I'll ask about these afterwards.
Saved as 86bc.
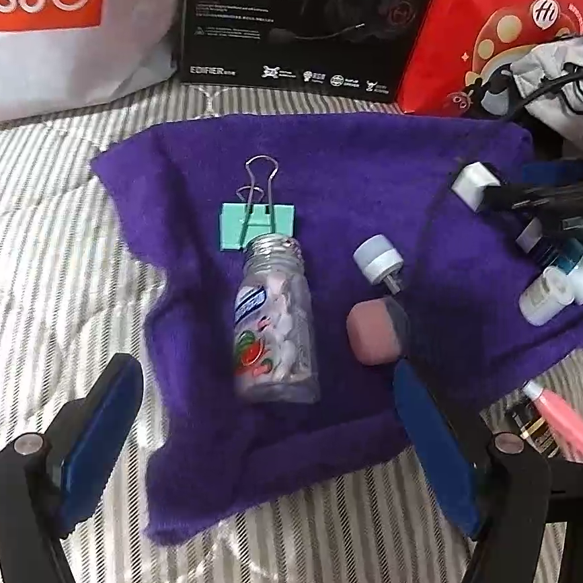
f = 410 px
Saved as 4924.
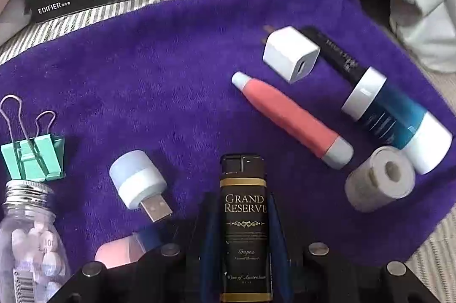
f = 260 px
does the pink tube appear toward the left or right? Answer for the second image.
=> right
